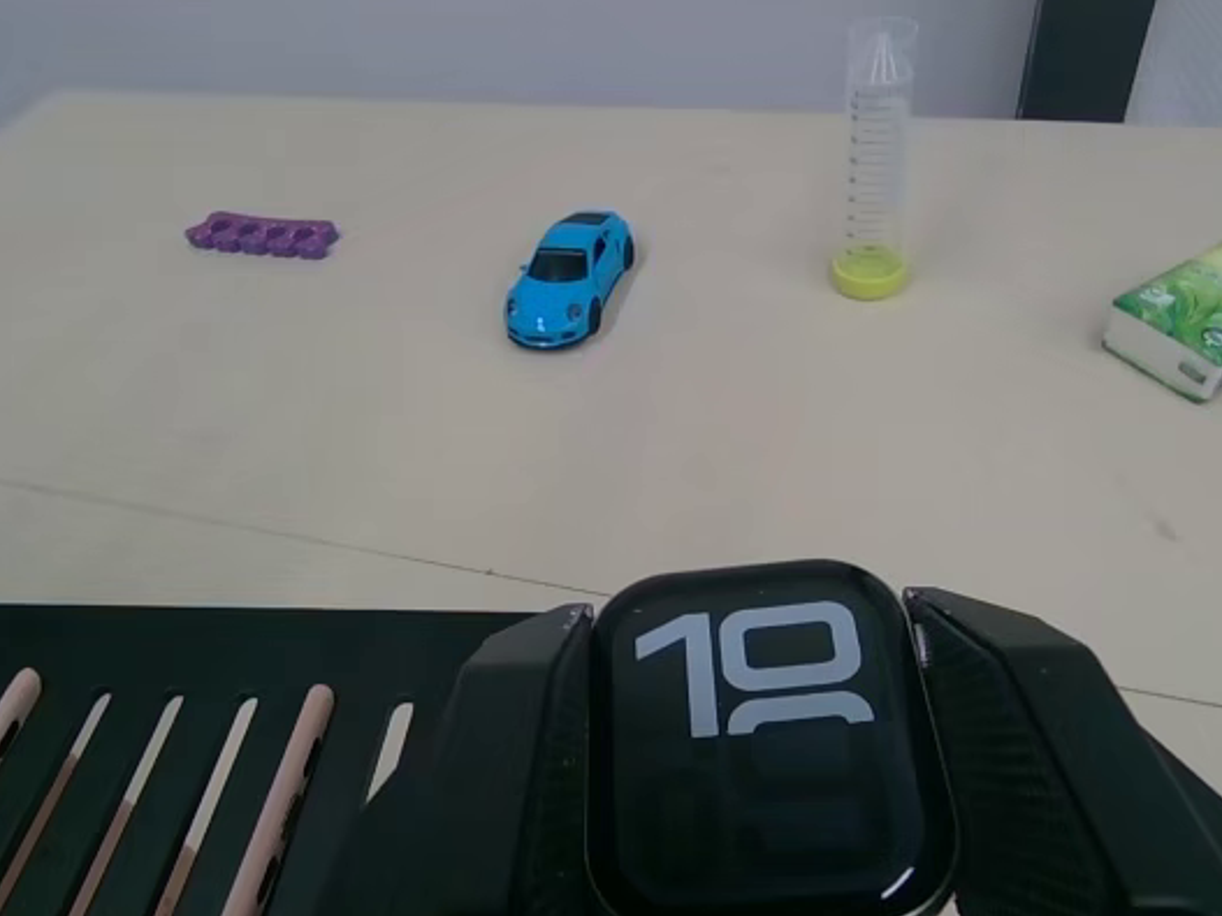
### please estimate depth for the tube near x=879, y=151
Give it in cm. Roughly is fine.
40 centimetres or so.

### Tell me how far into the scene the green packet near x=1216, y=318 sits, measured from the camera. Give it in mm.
369 millimetres, roughly.

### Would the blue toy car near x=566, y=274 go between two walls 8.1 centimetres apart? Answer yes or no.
Yes

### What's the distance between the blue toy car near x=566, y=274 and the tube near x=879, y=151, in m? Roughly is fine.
I get 0.15 metres.

